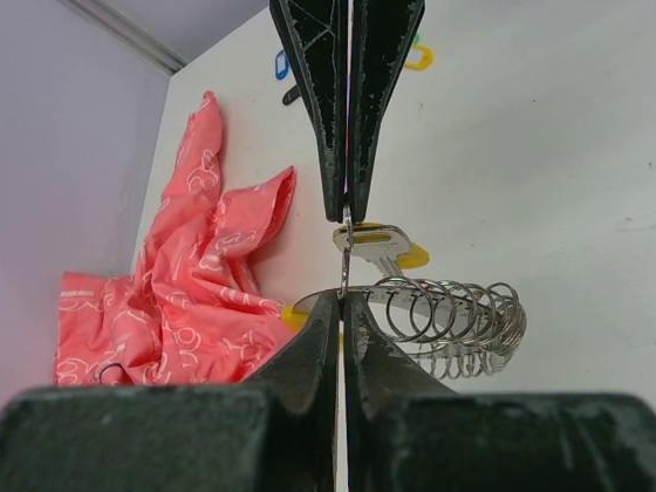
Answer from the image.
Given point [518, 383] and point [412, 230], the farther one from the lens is point [412, 230].
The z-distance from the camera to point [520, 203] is 0.34 metres.
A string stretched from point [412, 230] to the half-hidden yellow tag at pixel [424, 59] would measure 0.18 metres.
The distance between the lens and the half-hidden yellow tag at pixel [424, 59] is 0.45 metres.
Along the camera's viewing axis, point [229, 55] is 0.72 metres out.
